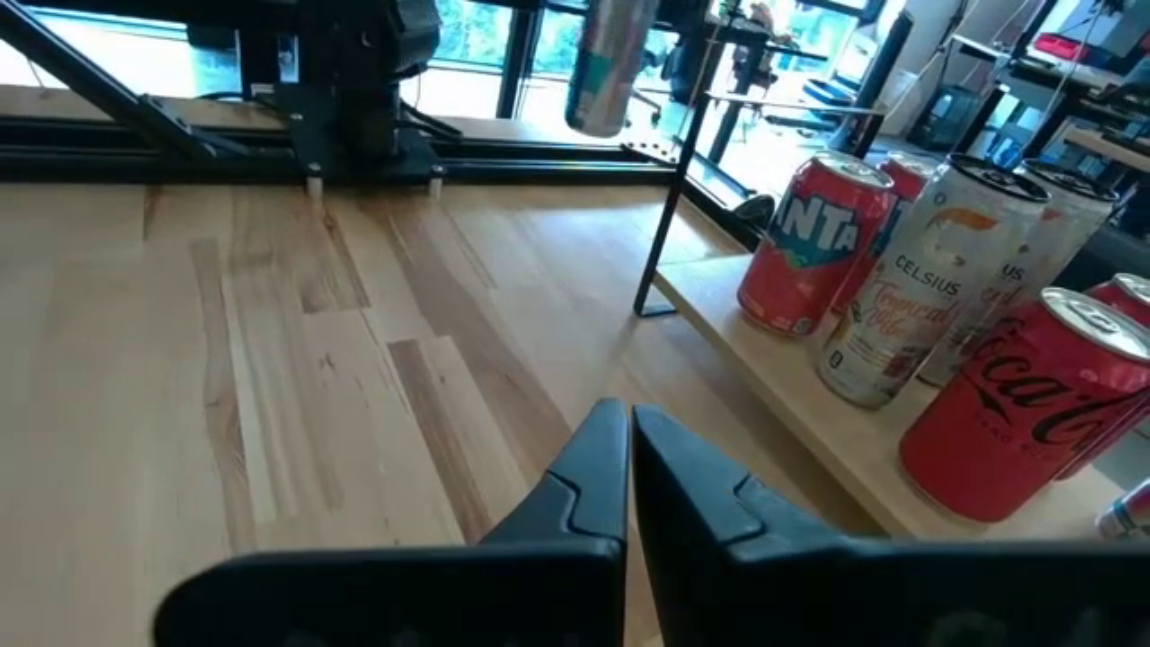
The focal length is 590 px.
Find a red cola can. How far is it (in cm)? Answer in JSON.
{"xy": [836, 205], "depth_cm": 36.4}
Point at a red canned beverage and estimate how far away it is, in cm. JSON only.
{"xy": [1116, 518], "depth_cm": 34.0}
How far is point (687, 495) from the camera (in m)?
0.070
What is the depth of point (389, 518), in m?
0.289
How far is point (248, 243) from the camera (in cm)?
43.4
